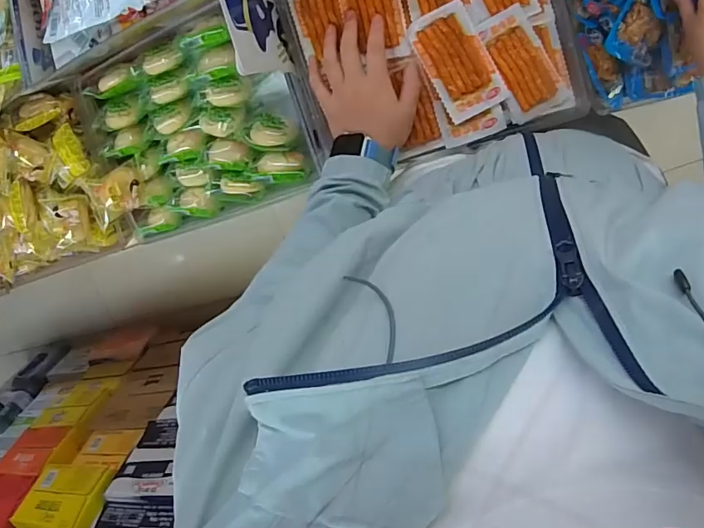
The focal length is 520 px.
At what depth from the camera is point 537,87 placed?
1.656ft

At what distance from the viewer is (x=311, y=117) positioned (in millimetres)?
555

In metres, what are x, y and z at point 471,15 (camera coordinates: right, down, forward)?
(0.123, -0.262, 0.488)

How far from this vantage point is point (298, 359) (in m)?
0.281

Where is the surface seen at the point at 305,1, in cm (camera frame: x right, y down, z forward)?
(-5.8, -28.8, 51.5)

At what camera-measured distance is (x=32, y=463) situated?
3.508 feet

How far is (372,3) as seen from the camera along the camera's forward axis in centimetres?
49.5

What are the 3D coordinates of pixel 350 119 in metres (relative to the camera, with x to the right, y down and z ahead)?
(-0.003, -0.149, 0.519)

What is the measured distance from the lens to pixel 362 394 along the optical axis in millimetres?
207

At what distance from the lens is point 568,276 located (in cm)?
22.5

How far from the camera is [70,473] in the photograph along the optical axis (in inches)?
38.75

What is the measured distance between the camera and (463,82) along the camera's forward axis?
19.84 inches
